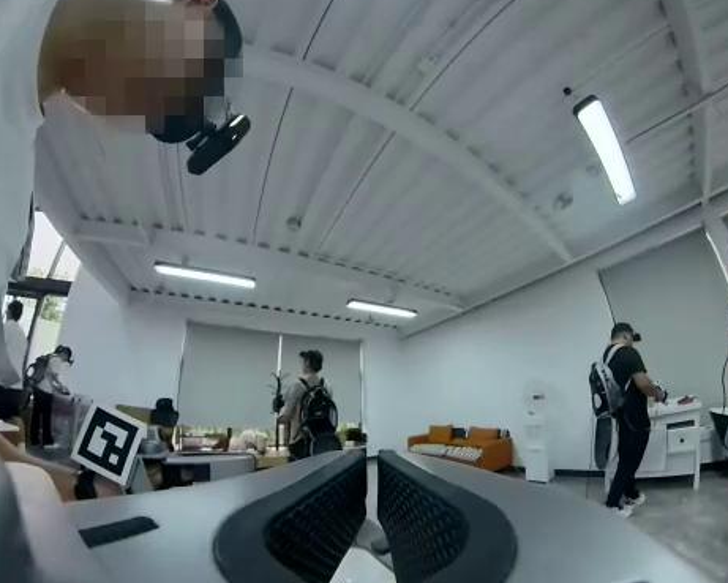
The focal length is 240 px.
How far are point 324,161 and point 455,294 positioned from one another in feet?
9.582

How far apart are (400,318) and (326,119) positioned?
12.795 ft

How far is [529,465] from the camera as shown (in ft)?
6.667

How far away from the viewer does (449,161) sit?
5.050 ft

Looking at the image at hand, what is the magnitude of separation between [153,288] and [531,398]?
19.039 ft

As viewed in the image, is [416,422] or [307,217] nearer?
[307,217]

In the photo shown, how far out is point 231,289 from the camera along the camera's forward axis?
11.547ft

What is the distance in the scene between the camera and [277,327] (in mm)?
4230

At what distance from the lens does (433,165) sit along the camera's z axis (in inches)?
70.03

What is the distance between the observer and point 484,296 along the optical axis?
139.84 inches

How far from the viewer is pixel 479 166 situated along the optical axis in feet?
5.341

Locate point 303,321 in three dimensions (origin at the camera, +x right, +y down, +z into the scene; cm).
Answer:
(-115.5, 56.1, 448.5)

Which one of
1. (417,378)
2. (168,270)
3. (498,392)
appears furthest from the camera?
(417,378)

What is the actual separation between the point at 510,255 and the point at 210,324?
4813mm

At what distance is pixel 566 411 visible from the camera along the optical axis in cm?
215.0

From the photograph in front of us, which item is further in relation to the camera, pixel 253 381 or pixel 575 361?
pixel 253 381

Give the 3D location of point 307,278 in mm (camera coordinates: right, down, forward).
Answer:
(-800, -186, 3346)

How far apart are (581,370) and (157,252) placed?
17.935ft

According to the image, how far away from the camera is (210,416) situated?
3.224 meters

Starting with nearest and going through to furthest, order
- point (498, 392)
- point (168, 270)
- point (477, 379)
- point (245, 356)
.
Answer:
point (168, 270) → point (498, 392) → point (477, 379) → point (245, 356)

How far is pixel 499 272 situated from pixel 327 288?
8.319 feet

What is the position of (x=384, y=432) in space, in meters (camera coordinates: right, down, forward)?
(0.403, 2.806, 4.238)
